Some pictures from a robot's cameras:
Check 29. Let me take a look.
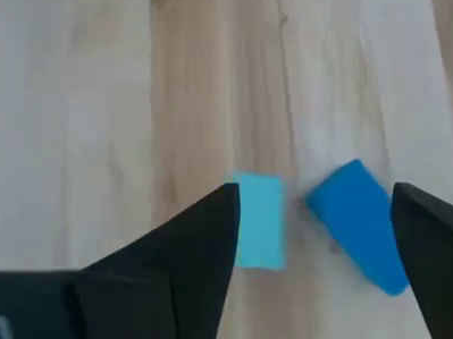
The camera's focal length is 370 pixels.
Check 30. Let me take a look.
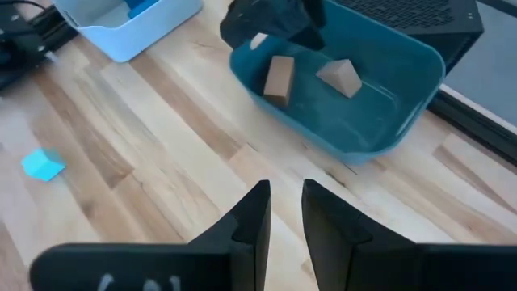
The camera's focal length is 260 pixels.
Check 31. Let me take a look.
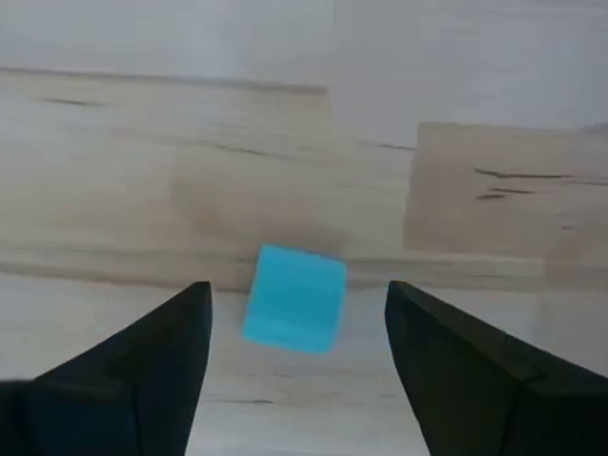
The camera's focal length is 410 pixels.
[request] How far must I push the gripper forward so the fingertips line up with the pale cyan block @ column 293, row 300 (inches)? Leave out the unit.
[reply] 1.1
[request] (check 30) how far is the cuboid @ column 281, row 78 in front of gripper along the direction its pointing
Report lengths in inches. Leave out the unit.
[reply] 9.9
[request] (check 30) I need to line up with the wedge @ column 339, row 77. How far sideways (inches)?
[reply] right: 3.5
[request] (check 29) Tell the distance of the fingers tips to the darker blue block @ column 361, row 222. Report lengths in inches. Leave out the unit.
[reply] 3.0
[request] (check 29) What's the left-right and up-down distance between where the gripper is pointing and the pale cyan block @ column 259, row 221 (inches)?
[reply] left: 0.9 and down: 1.7
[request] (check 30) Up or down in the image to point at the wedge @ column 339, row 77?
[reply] up
